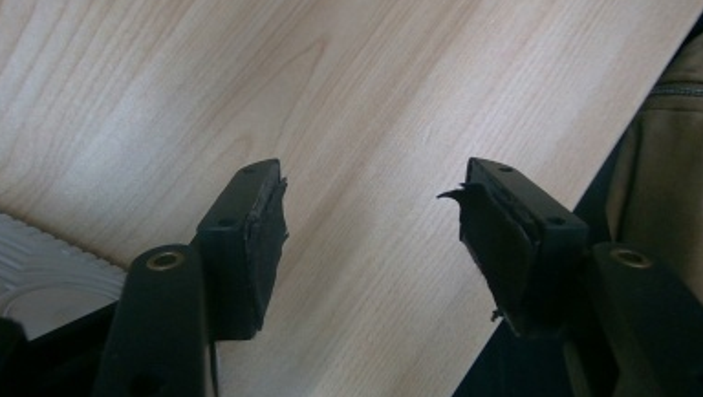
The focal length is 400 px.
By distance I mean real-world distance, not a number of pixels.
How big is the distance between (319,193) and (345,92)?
0.042 m

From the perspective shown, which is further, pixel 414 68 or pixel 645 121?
pixel 645 121

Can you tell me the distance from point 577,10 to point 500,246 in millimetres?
139

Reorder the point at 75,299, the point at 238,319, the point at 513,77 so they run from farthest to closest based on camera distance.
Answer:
the point at 513,77 → the point at 75,299 → the point at 238,319

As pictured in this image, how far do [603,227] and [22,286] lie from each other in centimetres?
27.9

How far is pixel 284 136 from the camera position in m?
0.156

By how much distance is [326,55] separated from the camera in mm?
158

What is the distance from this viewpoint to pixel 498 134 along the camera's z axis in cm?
16.8

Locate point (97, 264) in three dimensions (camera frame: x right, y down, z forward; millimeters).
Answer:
(-94, 25, 146)

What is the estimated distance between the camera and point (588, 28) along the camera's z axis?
0.565 feet

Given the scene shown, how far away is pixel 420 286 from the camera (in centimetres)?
16.4

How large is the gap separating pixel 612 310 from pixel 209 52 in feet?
0.496

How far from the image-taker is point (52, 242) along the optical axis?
0.475 ft

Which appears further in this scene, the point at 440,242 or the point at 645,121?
the point at 645,121

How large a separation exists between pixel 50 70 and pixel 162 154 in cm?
5.1

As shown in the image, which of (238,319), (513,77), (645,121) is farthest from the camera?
(645,121)

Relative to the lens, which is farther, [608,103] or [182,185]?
[608,103]

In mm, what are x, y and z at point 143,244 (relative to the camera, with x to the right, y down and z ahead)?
(-79, 17, 150)

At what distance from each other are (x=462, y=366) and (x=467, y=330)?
0.016m

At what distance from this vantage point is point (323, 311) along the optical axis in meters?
0.159

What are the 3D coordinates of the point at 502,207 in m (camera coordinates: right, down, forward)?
(0.034, 0.002, 0.091)

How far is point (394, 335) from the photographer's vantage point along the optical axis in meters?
0.163

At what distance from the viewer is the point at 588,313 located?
0.239 ft
